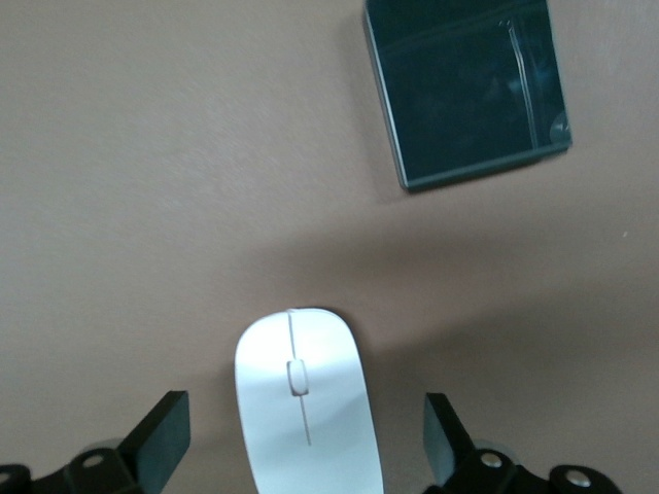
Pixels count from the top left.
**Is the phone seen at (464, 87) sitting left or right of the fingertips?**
right

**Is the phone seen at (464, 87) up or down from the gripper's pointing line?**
up

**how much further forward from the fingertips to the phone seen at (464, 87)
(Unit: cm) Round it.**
2

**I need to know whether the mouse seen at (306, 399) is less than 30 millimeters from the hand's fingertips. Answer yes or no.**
yes

